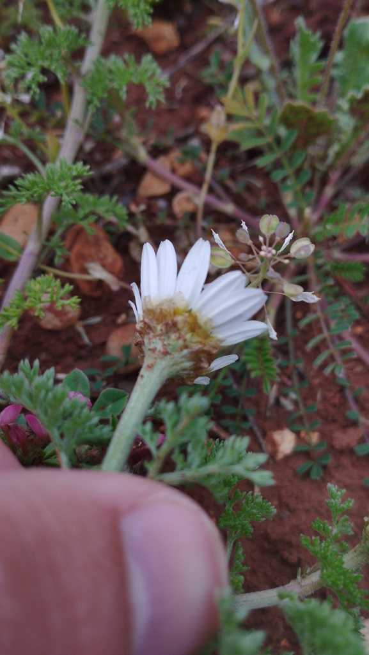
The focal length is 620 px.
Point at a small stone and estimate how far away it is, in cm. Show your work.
Location: (92, 253)
Opposite edges: (80, 225), (103, 292)
Span in the image = √((103 - 80)² + (292 - 225)²) = 71 px
Actual span ≈ 1.7 cm
Distance from the camera = focal length · actual span / span in the image = 620 · 1.7 / 71 = 14.8 cm
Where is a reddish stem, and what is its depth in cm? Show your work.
Location: (196, 191)
Opposite edges: (142, 159), (258, 226)
Span in the image = √((258 - 142)² + (226 - 159)²) = 134 px
Actual span ≈ 3.4 cm
Distance from the camera = focal length · actual span / span in the image = 620 · 3.4 / 134 = 15.7 cm
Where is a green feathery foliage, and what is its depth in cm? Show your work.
Location: (199, 450)
Opposite edges: (147, 422), (269, 484)
Span in the image = √((269 - 147)² + (484 - 422)²) = 137 px
Actual span ≈ 1.9 cm
Distance from the camera = focal length · actual span / span in the image = 620 · 1.9 / 137 = 8.6 cm
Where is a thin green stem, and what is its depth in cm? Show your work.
Location: (135, 413)
Opposite edges: (109, 470), (160, 358)
Span in the image = √((160 - 109)² + (470 - 358)²) = 123 px
Actual span ≈ 1.9 cm
Distance from the camera = focal length · actual span / span in the image = 620 · 1.9 / 123 = 9.6 cm
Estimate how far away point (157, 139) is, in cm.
16.9
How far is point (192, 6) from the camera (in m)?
0.18
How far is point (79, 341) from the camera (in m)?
0.15
